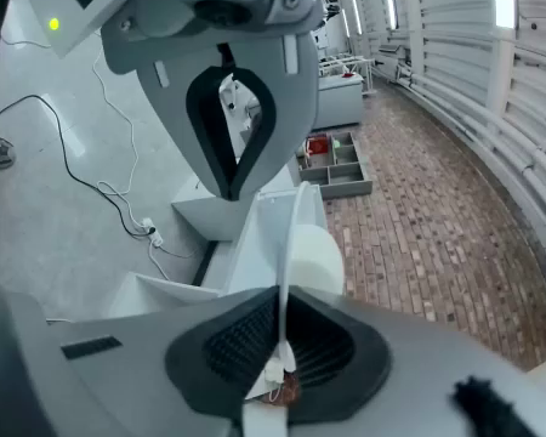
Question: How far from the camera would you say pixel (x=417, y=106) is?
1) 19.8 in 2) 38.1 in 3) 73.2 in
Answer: 3

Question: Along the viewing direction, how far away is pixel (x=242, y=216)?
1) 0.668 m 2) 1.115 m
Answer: 2

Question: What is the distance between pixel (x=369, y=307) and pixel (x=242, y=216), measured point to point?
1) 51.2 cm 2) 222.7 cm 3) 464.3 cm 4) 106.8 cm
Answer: 4

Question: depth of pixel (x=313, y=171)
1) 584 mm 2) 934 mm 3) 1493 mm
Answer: 3

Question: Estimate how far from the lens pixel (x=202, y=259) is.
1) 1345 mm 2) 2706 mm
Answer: 1

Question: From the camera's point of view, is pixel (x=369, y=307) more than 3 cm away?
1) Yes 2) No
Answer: 1

